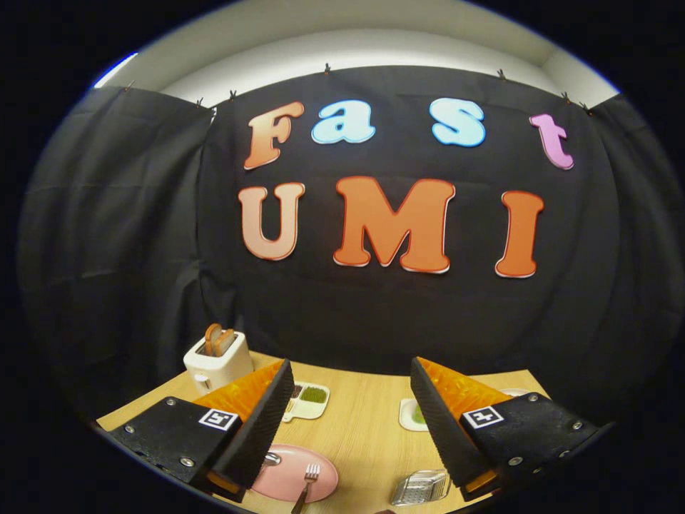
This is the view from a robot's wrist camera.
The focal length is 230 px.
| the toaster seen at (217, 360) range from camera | 430 millimetres |
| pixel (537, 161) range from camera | 460 millimetres |
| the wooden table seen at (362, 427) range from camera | 396 millimetres |
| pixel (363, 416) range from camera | 439 millimetres |
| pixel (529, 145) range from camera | 458 millimetres |
